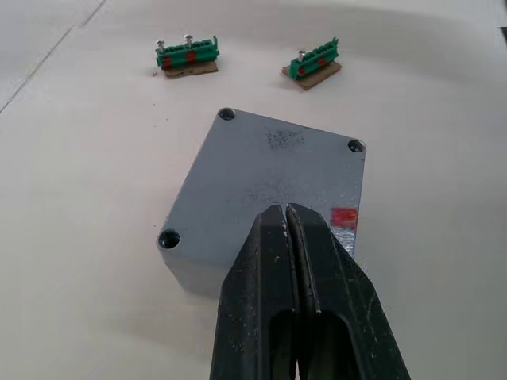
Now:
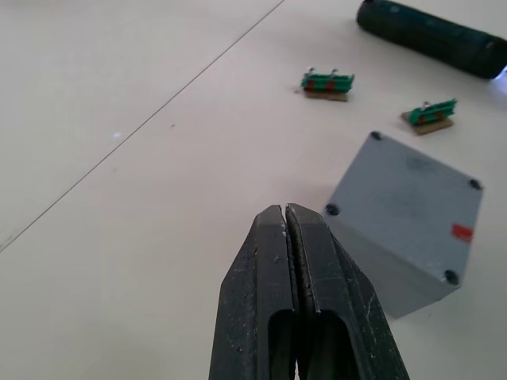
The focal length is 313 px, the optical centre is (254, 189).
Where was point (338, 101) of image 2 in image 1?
[207, 74]
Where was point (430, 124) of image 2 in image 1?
[315, 74]
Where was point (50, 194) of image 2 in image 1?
out of view
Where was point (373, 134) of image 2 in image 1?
[223, 113]
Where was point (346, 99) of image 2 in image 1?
[216, 68]
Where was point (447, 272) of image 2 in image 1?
hidden
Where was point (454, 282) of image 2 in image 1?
hidden
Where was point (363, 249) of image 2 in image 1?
hidden
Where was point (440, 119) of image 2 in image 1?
[325, 65]
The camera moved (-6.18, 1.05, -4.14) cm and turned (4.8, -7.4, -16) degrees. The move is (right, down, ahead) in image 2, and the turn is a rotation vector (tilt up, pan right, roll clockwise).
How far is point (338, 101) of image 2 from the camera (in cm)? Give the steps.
In image 1: (207, 74)
Lens distortion: small
Without the rotation = (207, 74) rotated by (-4.8, 7.4, 16) degrees = (277, 100)
Parallax in x = 277 - 338 = -61 px
Pixels from centre = 277 - 254 = 23 px
Depth = (focal length * move right - pixels from centre * move ahead) / parallax = (313 * (-6.18) - 23 * (-4.14)) / (-61) = (-1934.34 - (-95.22)) / (-61) = -1839.12 / (-61) = 30.1 cm
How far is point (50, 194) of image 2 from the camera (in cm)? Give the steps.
In image 1: out of view, so can't triangulate
Depth ~ 20.9 cm
